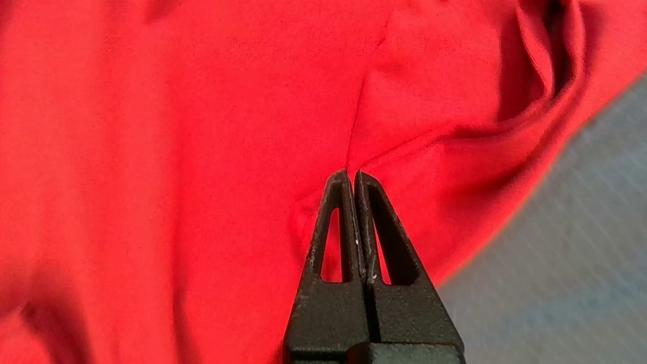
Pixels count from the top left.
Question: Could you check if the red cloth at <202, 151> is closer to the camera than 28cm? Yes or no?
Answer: Yes.

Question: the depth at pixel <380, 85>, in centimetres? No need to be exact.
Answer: Estimated at 13cm.

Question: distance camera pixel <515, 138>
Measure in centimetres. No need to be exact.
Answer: The depth is 13cm.

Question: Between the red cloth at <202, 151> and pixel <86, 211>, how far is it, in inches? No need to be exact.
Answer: approx 2in

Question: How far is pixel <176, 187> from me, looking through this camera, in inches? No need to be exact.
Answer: Its depth is about 5in.

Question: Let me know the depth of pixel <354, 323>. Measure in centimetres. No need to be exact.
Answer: It's 7cm away.

